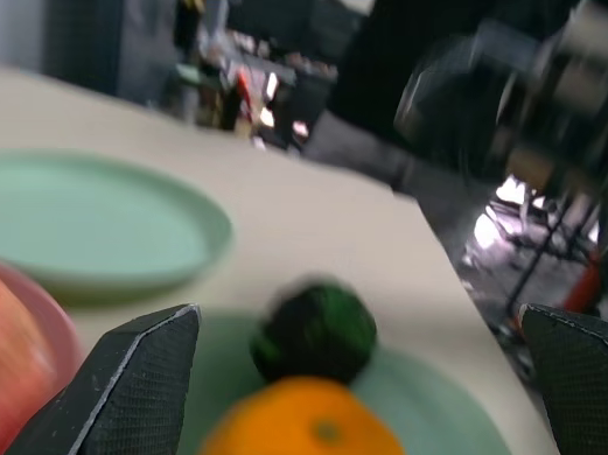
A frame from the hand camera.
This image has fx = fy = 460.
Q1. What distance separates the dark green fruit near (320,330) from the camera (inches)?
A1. Roughly 8.1 in from the viewpoint.

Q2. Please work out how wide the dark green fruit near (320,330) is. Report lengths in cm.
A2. 5.7 cm wide.

